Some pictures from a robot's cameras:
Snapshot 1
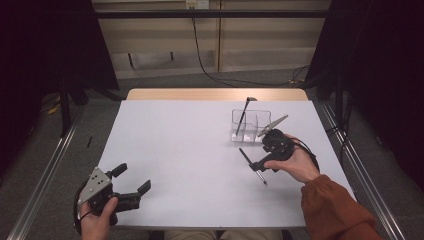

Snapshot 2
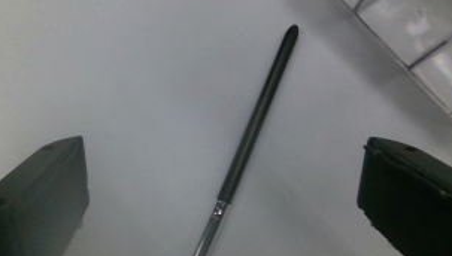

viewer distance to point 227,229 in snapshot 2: 0.162 m
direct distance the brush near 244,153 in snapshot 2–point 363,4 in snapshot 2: 0.104 m
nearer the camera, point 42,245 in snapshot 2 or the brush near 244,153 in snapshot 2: point 42,245 in snapshot 2
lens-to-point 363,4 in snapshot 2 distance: 0.182 m
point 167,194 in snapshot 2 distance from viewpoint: 0.166 m
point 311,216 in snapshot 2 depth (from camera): 0.163 m
